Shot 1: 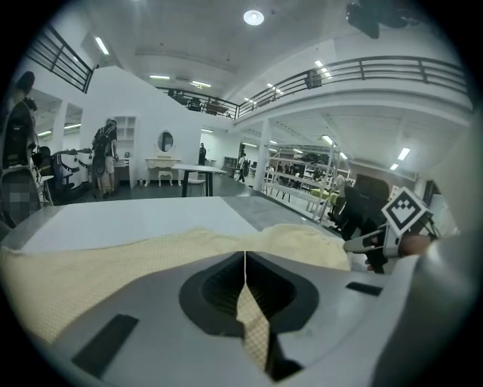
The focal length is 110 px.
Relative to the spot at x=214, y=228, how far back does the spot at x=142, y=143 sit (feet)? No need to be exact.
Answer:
approximately 7 feet
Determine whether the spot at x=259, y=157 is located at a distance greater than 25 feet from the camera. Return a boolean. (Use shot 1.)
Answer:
false
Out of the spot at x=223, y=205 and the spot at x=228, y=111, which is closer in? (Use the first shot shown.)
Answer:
the spot at x=223, y=205
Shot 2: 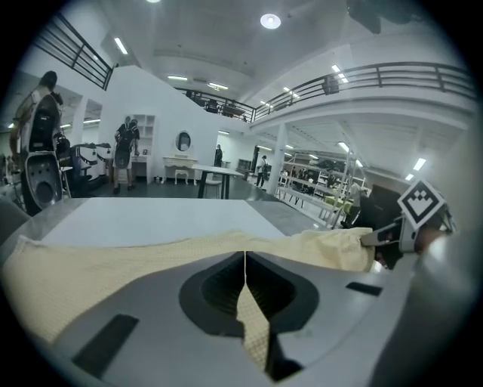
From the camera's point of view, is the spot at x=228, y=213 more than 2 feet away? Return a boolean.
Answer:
false
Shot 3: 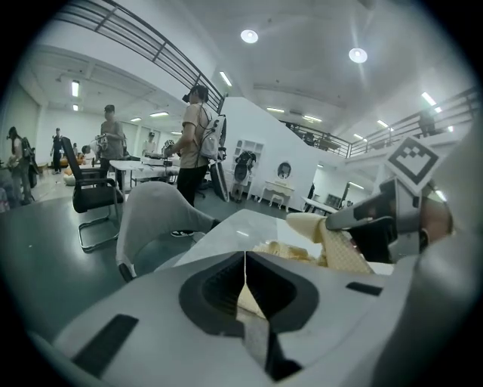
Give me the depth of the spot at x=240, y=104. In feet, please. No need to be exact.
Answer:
approximately 12 feet
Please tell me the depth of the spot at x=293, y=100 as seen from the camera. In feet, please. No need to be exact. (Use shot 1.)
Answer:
approximately 7 feet
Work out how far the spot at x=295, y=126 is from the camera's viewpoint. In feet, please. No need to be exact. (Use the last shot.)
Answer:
approximately 16 feet
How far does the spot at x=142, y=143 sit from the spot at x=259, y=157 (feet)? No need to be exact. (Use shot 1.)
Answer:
approximately 12 feet
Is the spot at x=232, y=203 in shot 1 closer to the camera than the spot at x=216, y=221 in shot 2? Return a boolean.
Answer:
false
